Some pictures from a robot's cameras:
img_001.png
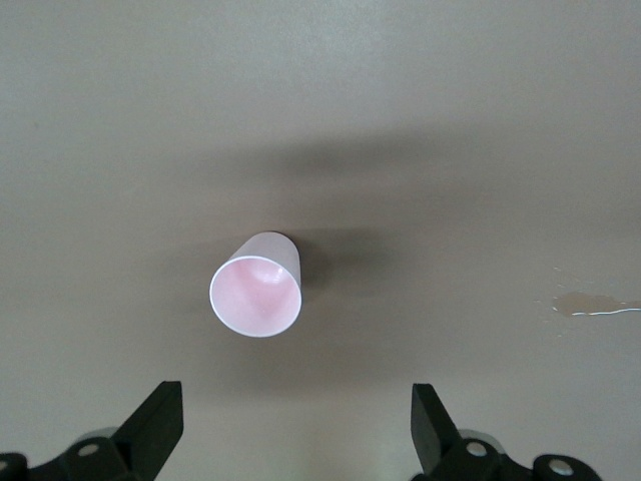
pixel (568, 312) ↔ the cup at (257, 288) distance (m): 0.33
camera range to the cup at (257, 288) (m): 0.38
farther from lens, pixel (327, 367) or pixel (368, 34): pixel (327, 367)
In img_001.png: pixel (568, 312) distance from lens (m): 0.41
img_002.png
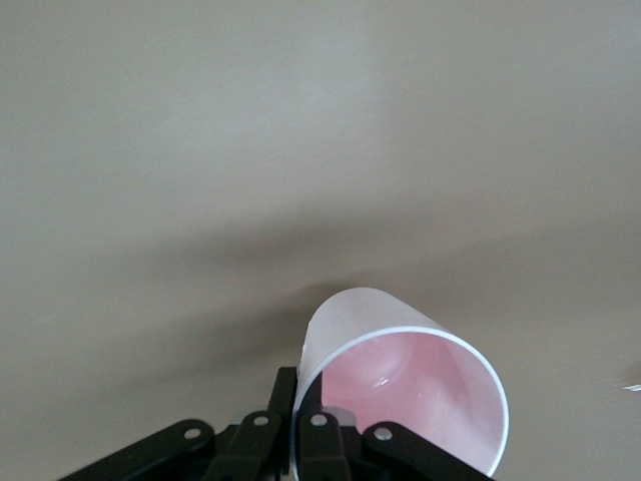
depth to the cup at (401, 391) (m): 0.20
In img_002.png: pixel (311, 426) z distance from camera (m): 0.11
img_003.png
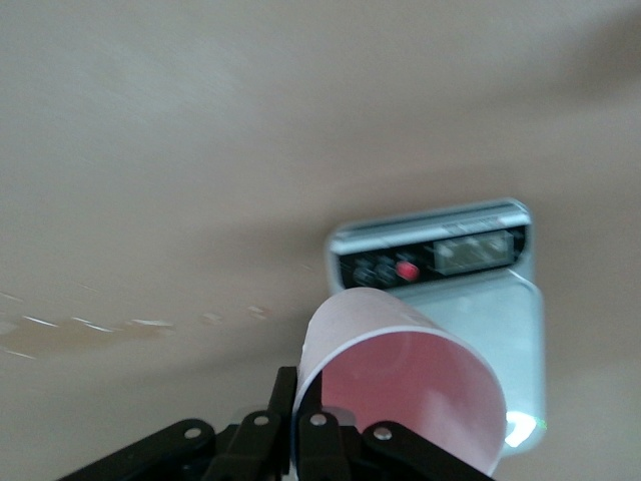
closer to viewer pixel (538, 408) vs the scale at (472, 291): scale at (472, 291)
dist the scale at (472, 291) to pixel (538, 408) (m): 0.14
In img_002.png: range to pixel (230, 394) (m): 0.28
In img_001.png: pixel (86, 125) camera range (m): 0.34
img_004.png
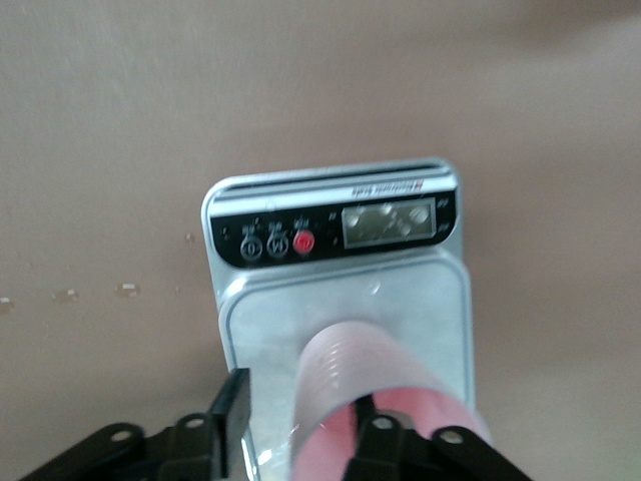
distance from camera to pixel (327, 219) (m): 0.21
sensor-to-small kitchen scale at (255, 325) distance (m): 0.22
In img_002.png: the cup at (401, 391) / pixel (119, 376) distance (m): 0.20
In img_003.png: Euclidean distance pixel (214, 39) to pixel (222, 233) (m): 0.12
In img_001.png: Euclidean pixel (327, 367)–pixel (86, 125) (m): 0.35
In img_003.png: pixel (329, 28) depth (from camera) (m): 0.24
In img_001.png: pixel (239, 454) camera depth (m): 0.51
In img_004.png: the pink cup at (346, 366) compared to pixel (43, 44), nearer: pink cup at (346, 366)
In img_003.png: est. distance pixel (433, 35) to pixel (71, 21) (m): 0.22
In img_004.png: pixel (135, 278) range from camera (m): 0.23
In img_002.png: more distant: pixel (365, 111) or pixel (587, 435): pixel (587, 435)
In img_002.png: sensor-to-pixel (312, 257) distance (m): 0.27
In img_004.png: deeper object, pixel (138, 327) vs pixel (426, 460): pixel (138, 327)
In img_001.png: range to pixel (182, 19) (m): 0.31
